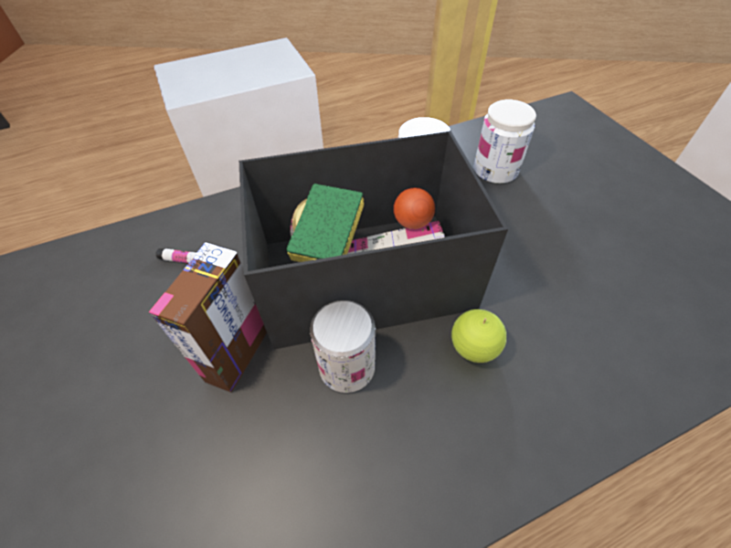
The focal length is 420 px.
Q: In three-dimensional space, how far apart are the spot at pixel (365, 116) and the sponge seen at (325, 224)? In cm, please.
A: 224.5 cm
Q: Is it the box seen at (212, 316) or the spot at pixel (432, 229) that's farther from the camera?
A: the spot at pixel (432, 229)
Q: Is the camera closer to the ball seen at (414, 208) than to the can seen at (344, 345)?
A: no
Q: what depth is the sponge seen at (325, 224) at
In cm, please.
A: 52.1 cm
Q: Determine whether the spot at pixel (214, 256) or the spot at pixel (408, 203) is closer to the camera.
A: the spot at pixel (214, 256)
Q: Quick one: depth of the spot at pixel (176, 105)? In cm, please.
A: 165.1 cm
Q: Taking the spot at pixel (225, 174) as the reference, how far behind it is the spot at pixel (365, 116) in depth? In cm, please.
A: 61.6 cm
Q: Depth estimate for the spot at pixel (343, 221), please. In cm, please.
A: 52.1 cm
